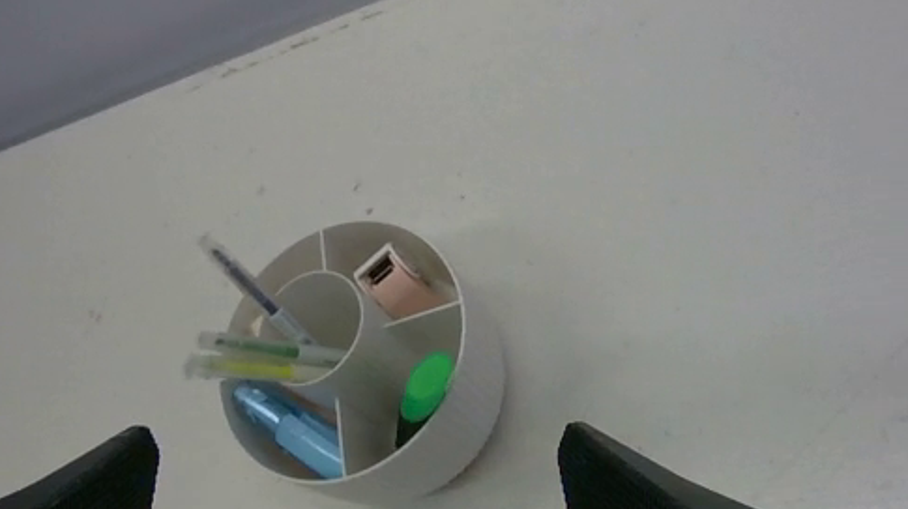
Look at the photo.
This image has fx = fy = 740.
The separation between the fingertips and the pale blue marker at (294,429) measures 250mm.
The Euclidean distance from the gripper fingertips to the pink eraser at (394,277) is 250mm.
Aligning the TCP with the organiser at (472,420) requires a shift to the right.
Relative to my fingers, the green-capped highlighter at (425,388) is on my right.
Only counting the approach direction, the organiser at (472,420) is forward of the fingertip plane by 128mm.
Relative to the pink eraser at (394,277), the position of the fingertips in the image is lower.
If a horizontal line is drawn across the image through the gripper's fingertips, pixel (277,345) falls above it.
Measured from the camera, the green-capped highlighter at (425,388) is 372mm away.
